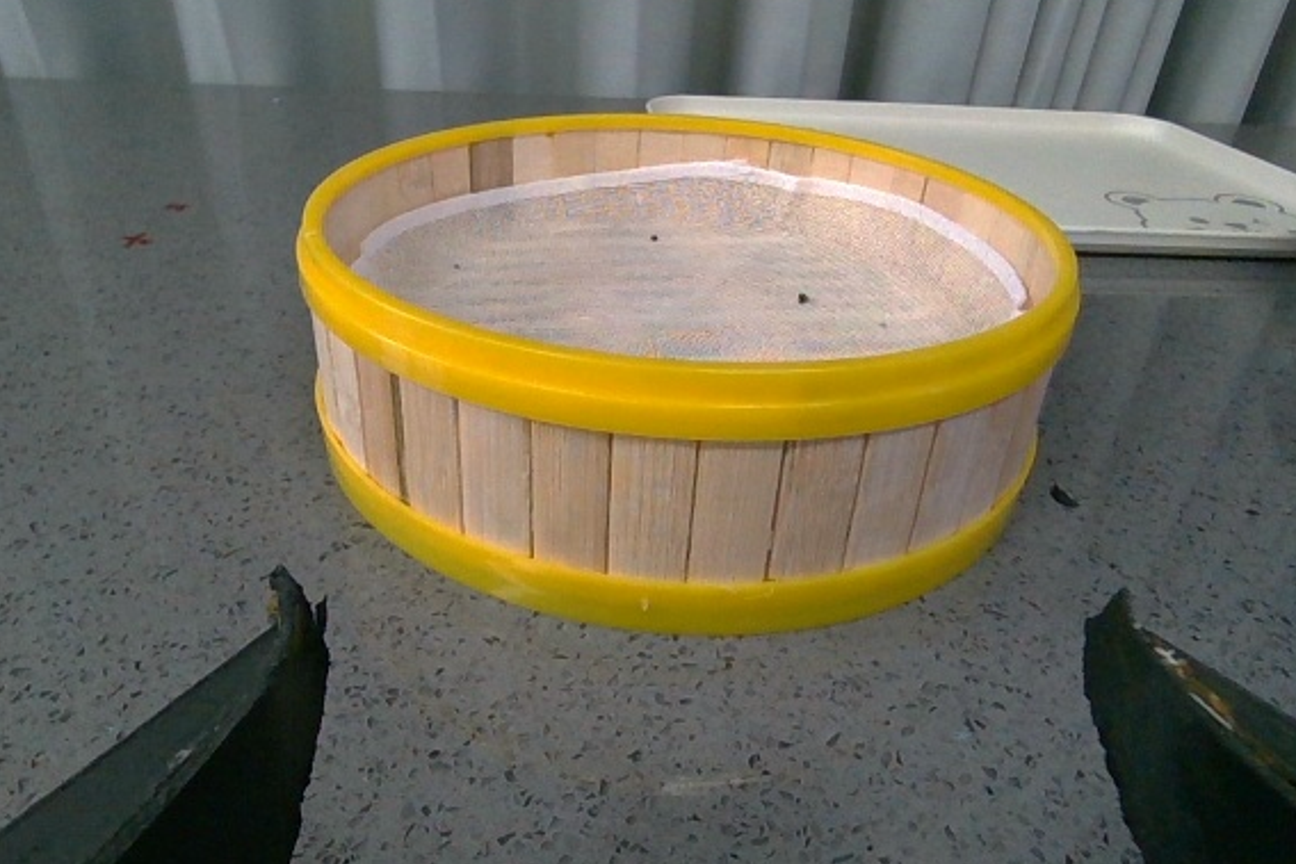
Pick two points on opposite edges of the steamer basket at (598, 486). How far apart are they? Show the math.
Actual size ~ 17.9 cm
Edges: (317, 357), (1044, 392)
Apparent size = sqrt((1044 - 317)**2 + (392 - 357)**2) = 728 px
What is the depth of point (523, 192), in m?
0.35
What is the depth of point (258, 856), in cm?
8.4
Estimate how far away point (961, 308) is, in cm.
29.5
